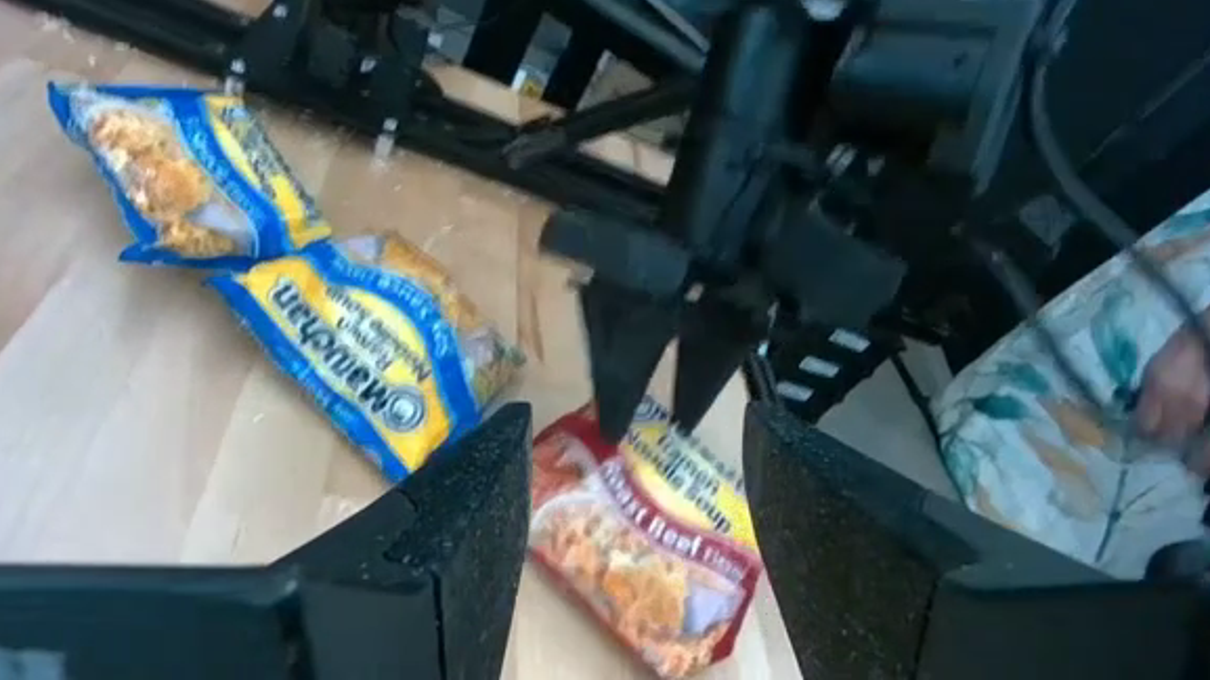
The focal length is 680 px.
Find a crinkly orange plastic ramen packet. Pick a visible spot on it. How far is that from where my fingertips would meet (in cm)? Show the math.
Where the fingertips would meet: at (635, 428), depth ≈ 11.0 cm
Crinkly orange plastic ramen packet: at (642, 542), depth ≈ 32.6 cm
Ahead = object depth − fingertip depth = 32.6 − 11.0 = 21.6 cm
Right of the fingertips ≈ 2.4 cm
Down from the fingertips ≈ 9.3 cm
Total distance = √(ahead² + right² + down²) = √(21.6² + 2.4² + 9.3²) = 23.6 cm
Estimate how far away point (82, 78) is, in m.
0.423
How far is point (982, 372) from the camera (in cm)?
239.5
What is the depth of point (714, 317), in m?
0.368
